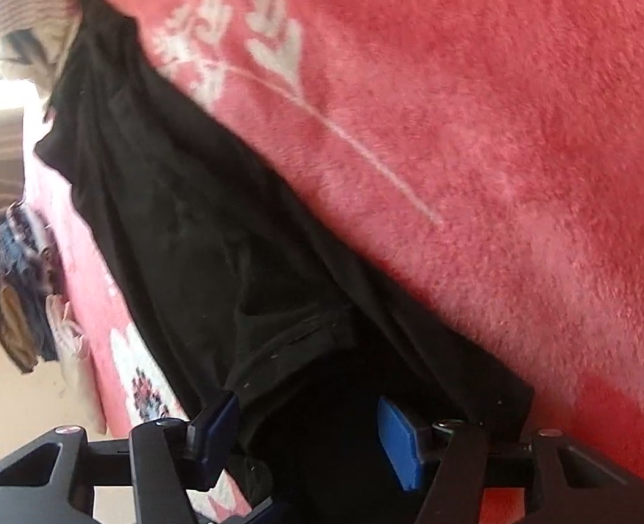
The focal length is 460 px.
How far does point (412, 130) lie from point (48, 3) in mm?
583

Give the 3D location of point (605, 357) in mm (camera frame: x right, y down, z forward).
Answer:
(81, 25, 110)

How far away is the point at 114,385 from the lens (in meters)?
0.567

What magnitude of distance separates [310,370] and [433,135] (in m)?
0.091

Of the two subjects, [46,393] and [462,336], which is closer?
[462,336]

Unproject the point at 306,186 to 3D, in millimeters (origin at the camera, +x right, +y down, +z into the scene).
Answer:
(-6, -32, 192)

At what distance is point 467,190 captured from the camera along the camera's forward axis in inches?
5.40

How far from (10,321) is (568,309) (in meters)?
0.885

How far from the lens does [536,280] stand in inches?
4.93

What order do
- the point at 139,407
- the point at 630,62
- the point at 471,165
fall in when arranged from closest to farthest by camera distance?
1. the point at 630,62
2. the point at 471,165
3. the point at 139,407

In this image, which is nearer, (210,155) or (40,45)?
(210,155)

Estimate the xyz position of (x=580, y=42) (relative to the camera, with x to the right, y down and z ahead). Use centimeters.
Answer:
(6.9, -6.0, 9.8)

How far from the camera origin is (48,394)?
4.641 feet

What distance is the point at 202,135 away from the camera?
0.240 metres

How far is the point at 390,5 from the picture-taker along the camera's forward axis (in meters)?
0.142

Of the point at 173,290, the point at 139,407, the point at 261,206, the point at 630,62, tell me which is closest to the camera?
the point at 630,62

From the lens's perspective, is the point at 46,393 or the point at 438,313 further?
the point at 46,393

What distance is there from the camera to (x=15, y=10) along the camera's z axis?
0.445 m

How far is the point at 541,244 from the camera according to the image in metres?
0.122

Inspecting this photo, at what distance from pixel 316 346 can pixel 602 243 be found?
101mm

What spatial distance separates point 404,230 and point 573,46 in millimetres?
85

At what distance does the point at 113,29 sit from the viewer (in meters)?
0.326

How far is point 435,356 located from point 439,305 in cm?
2.0
